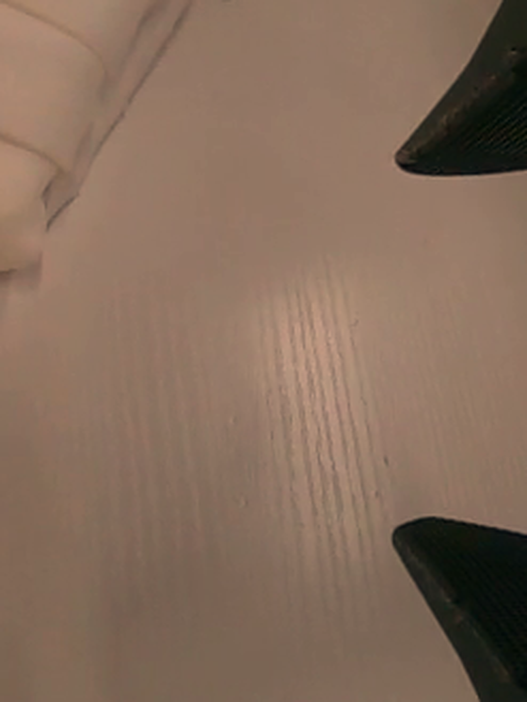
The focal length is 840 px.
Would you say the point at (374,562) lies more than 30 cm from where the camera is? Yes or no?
No.
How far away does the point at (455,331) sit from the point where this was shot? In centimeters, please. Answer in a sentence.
The depth of the point at (455,331) is 30.3 cm.
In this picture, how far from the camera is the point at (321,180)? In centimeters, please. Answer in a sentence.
The depth of the point at (321,180) is 32.6 cm.
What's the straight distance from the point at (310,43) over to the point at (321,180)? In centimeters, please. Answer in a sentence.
A straight line from the point at (310,43) to the point at (321,180) would be 8.6 cm long.
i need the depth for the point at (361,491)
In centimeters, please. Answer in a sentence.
The depth of the point at (361,491) is 25.7 cm.
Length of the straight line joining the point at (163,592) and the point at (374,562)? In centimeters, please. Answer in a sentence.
The distance of the point at (163,592) from the point at (374,562) is about 6.2 cm.
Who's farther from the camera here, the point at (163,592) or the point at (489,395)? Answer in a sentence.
Comparing the point at (163,592) with the point at (489,395), the object at greater depth is the point at (489,395).
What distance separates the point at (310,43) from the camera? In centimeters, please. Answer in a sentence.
By my estimate, the point at (310,43) is 37.4 cm from the camera.
